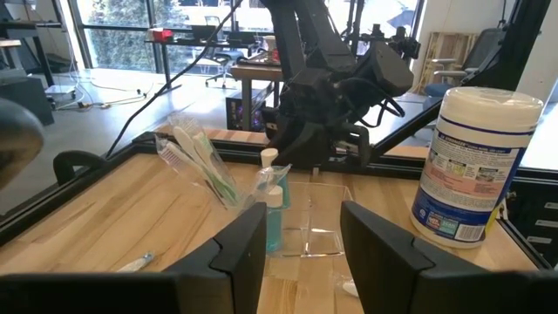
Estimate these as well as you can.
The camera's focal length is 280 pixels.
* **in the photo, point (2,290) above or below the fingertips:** below
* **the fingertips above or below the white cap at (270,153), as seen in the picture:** below
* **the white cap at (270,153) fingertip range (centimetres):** 26.5
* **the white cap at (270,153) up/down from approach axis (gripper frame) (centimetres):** down by 6.3
